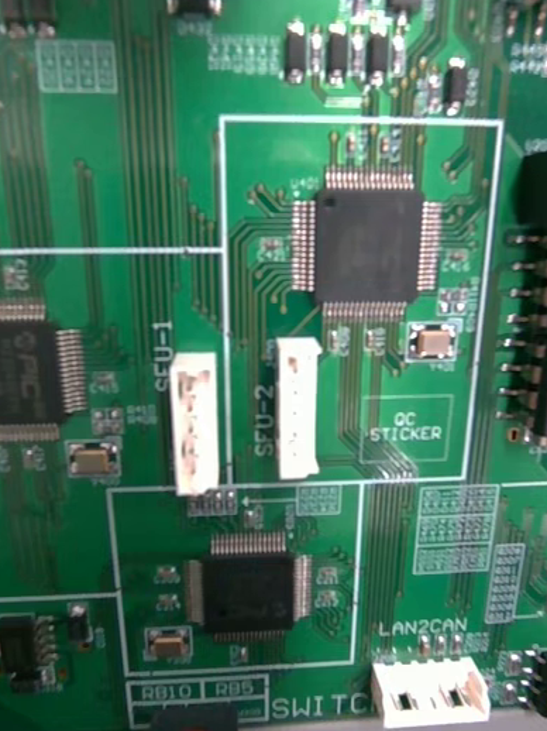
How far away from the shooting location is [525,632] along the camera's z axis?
0.063m

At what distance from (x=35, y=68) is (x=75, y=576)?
0.048 metres

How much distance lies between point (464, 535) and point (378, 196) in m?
0.037

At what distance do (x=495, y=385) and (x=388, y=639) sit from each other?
0.032 metres

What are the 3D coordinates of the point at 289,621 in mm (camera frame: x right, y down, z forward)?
(2, 28, 59)

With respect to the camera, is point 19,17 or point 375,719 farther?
point 375,719

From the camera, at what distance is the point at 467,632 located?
0.206 feet

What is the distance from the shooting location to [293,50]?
46 mm

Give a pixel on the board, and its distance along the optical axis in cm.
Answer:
[281,225], 5.0 cm

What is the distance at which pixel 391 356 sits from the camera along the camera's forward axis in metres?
0.054

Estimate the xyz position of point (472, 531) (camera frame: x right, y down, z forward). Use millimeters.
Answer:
(22, 18, 59)

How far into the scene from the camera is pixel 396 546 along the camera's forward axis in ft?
0.194

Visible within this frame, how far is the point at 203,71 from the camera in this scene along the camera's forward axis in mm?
46

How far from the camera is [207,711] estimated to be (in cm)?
6.1

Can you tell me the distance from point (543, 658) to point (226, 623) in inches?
1.51

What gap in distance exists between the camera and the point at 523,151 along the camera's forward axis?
5.0cm
